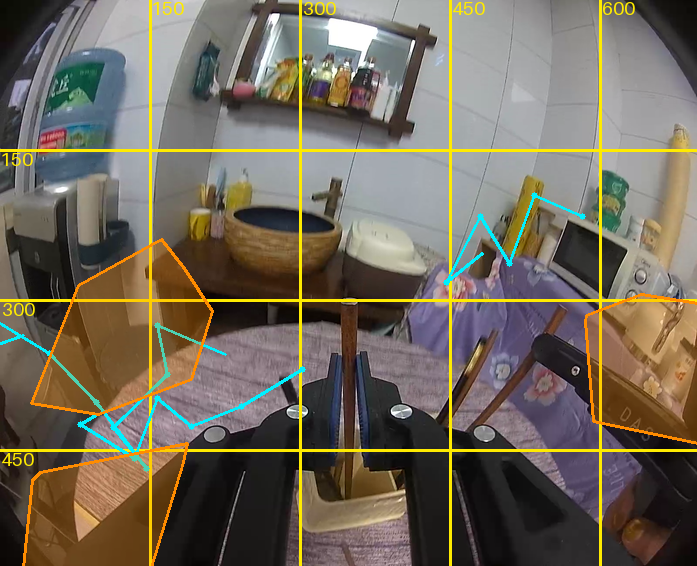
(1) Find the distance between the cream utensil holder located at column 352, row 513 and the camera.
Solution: 0.181 meters
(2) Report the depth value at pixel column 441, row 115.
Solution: 0.914 meters
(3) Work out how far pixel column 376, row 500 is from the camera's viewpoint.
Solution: 0.158 meters
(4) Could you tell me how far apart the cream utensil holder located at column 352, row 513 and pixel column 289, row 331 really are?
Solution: 0.411 meters
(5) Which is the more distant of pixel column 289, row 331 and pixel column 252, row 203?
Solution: pixel column 252, row 203
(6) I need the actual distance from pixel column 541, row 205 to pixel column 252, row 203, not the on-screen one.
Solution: 1.336 meters
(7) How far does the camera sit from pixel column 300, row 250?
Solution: 0.709 meters
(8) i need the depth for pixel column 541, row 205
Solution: 0.992 meters
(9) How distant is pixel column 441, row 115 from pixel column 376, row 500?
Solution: 1.246 meters
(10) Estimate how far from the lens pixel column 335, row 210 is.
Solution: 1.003 meters
